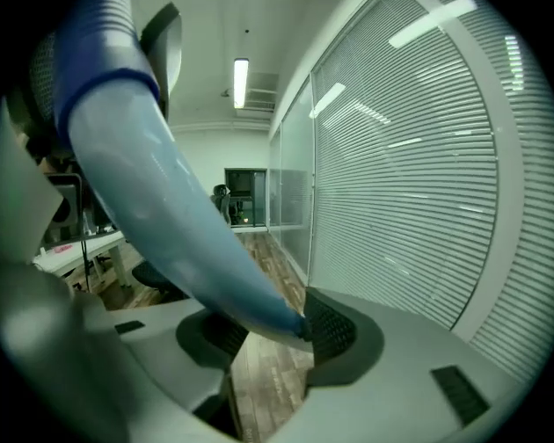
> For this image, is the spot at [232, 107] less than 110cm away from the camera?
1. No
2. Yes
1.
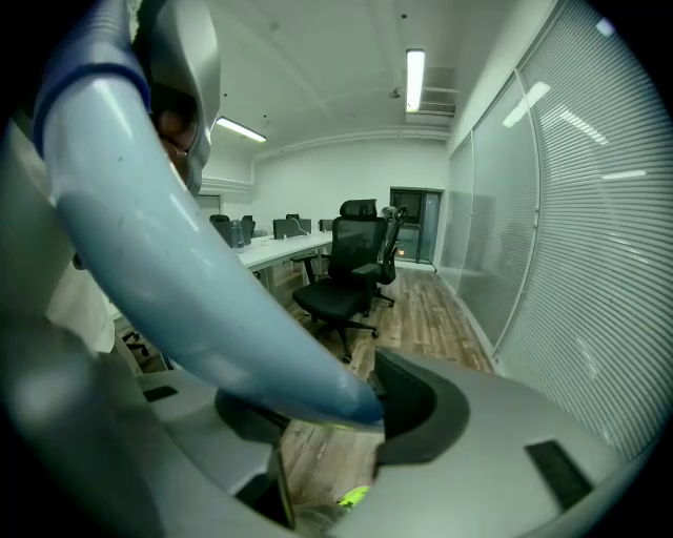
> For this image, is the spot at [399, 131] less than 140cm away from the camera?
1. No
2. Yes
1.
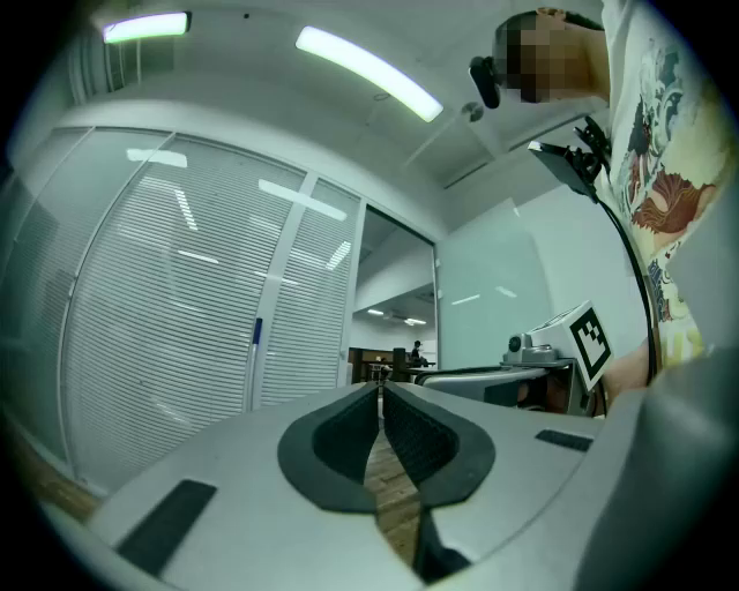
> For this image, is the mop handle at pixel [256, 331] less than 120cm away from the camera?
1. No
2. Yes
2.
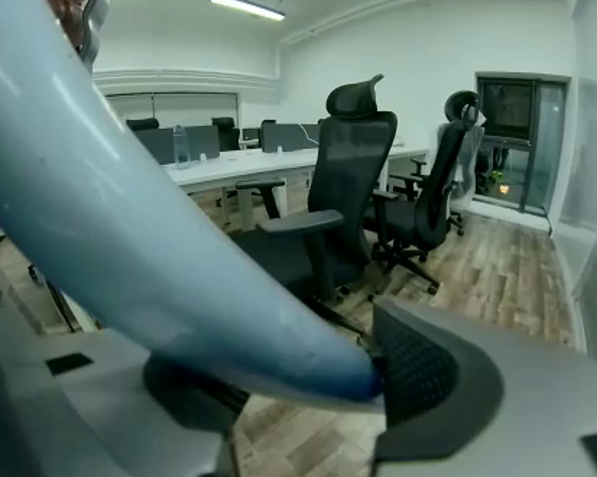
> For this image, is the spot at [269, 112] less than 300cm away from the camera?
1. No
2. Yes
1.
